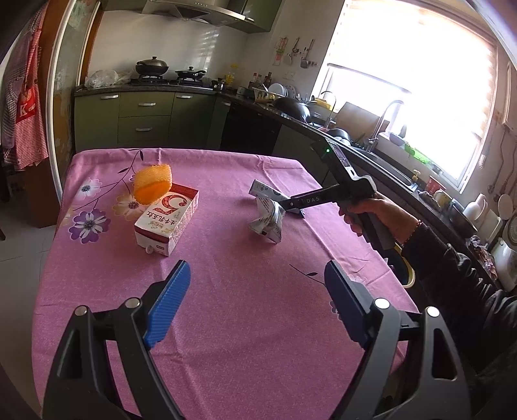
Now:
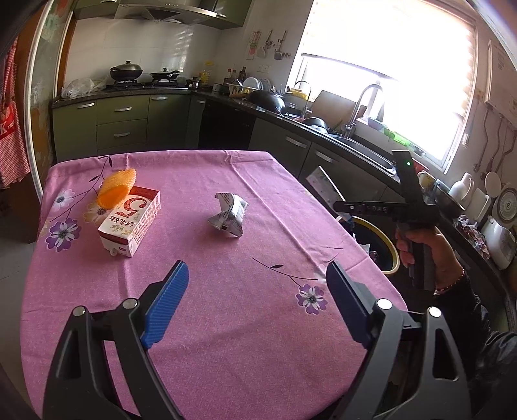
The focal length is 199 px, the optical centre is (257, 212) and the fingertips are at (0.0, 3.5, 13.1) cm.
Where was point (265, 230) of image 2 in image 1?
[300, 238]
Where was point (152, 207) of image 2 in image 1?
[191, 206]
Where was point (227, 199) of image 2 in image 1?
[267, 205]
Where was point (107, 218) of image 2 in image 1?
[144, 213]
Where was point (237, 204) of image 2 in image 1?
[277, 211]
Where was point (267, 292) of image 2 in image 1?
[304, 299]
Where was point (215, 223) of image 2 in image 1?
[255, 227]
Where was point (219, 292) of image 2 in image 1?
[260, 296]
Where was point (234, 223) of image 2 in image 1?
[274, 229]
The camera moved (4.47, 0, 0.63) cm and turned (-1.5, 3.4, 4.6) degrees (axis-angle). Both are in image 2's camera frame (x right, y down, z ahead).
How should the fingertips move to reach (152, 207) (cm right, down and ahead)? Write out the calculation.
In image 1: (191, 206)
Lens distortion: too large to triangulate
Estimated depth ≈ 27.5 cm
Right of the camera ≈ -16.1 cm
Down from the camera ≈ -0.7 cm
From the fingertips = (right, down, depth) - fingertips = (-16.1, -0.7, 27.5) - (0.0, 3.5, 13.1) = (-16.1, -4.2, 14.4) cm
Is that point where the fingertips would close? no
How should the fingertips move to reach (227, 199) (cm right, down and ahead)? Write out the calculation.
In image 1: (267, 205)
Lens distortion: small
Without the rotation = (267, 205) rotated by (1.5, -3.4, -4.6) degrees = (254, 199)
Parallax in x = 254 - 227 = 27 px
Pixels from centre = 254 - 257 = -3 px
Depth = (focal length × move right - pixels from centre × move ahead) / parallax = (199 × 4.47 - (-3) × 0.63) / 27 = (889.53 - (-1.89)) / 27 = 891.42 / 27 = 33.0 cm
Right of the camera = (x - centre x) × depth / focal length = (227 - 257) × 33.0 / 199 = -5.0 cm
Down from the camera = (y - centre y) × depth / focal length = (199 - 212) × 33.0 / 199 = -2.2 cm
From the fingertips = (right, down, depth) - fingertips = (-5.0, -2.2, 33.0) - (0.0, 3.5, 13.1) = (-5.0, -5.7, 19.9) cm
Is that point where the fingertips would close? no
